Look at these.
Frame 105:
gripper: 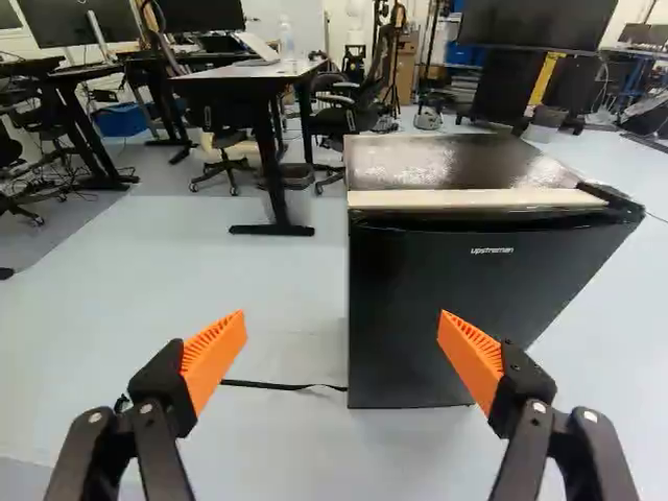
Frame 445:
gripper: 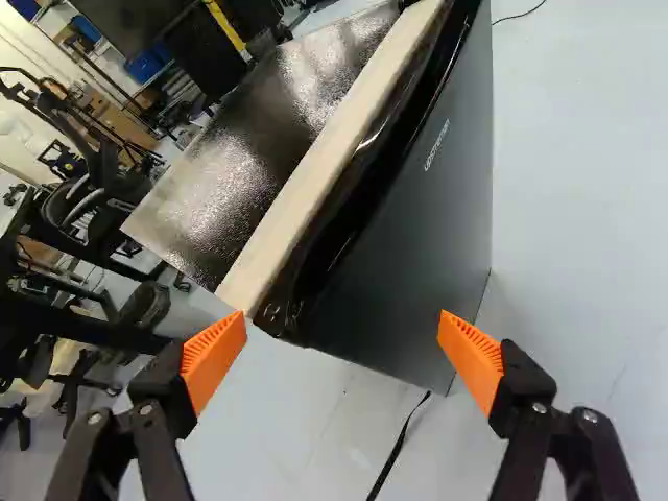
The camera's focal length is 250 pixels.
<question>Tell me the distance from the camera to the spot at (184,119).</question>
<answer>about 3651 mm</answer>
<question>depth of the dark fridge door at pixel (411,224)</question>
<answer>about 250 mm</answer>
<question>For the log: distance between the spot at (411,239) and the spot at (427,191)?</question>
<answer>about 53 mm</answer>
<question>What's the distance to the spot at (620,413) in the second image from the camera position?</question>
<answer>about 580 mm</answer>
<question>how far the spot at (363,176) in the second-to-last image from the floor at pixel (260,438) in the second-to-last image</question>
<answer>about 880 mm</answer>
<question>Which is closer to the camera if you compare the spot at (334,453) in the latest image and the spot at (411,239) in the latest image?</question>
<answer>the spot at (411,239) in the latest image</answer>
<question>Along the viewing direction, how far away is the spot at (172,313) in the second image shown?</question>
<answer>about 1099 mm</answer>
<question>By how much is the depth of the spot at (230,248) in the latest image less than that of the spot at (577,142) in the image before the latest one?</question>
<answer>2971 mm</answer>
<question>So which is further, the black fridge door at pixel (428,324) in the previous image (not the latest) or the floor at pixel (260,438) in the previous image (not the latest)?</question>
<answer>the floor</answer>
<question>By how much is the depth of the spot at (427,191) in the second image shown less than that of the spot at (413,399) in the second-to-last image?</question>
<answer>567 mm</answer>
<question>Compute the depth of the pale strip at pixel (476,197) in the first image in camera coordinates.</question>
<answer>about 403 mm</answer>
